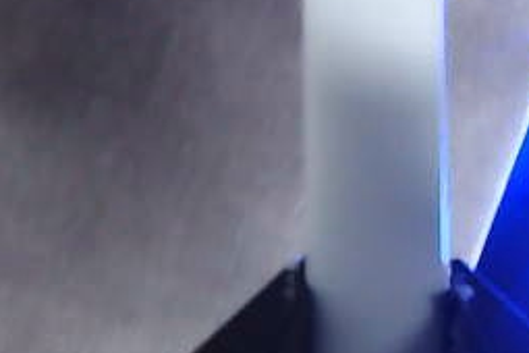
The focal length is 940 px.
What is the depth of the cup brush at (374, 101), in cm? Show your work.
Physical span ~ 1.7 cm
Edge pixels: (303, 101), (444, 101)
Apparent span = 444 - 303 = 141 px
Distance from the camera = focal length * physical span / apparent span = 940 * 1.7 / 141 = 11.3 cm
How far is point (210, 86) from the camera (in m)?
0.218
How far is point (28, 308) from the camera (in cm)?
22.1
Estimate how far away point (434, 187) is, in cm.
11.3
